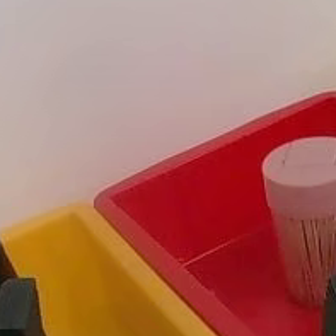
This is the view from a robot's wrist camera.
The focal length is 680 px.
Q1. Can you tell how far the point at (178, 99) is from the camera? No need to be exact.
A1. 48 cm

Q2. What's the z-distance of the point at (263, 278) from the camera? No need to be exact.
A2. 40 cm

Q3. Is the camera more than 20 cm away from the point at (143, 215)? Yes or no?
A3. yes

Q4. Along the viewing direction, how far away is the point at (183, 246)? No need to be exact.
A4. 43 cm

